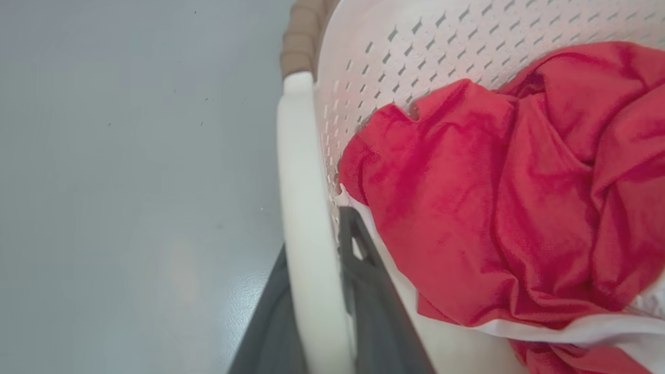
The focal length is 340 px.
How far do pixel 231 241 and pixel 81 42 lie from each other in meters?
0.186

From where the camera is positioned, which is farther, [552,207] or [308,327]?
[552,207]

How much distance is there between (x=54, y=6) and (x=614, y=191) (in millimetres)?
387

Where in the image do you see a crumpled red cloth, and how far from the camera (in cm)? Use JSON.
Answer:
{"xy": [514, 190], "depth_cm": 18.5}

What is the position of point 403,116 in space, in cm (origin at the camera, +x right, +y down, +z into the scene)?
(4.2, -4.2, 19.5)

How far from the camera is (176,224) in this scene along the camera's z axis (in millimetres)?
221

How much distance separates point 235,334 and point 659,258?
22.7cm

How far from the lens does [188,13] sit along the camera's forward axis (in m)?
0.239

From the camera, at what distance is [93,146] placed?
0.223 m

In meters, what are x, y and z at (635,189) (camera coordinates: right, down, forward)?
(0.144, 0.001, 0.153)

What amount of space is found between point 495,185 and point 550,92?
0.061 metres

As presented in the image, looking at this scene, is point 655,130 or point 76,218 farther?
point 76,218

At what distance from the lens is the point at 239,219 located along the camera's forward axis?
0.732ft

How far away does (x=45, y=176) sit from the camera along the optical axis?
21.8 cm

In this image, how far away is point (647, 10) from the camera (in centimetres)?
15.7

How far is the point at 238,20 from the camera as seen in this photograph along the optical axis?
0.786ft

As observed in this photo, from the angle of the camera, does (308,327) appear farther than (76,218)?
No

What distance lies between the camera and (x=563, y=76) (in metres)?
0.181
